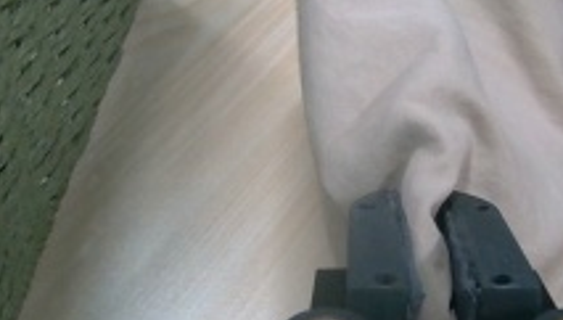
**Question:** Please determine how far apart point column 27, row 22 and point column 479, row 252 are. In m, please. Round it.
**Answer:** 0.14

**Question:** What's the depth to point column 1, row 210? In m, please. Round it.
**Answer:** 0.17

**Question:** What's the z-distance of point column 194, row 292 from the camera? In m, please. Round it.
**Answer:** 0.21

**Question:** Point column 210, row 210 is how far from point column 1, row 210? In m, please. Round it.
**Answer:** 0.08

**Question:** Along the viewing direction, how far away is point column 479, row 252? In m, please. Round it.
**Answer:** 0.09

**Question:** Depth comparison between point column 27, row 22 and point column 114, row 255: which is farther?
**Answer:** point column 114, row 255

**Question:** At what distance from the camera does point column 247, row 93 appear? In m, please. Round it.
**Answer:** 0.29

